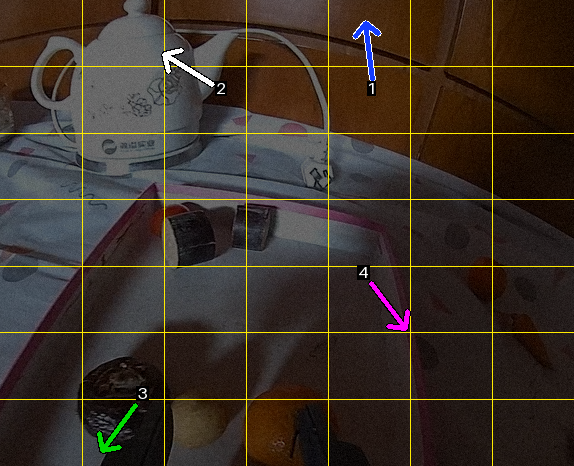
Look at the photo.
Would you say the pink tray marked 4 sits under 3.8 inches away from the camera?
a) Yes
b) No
b) No
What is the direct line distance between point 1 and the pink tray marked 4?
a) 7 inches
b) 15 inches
b) 15 inches
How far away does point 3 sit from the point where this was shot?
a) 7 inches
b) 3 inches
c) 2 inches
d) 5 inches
d) 5 inches
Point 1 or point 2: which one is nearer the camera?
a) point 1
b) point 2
b) point 2
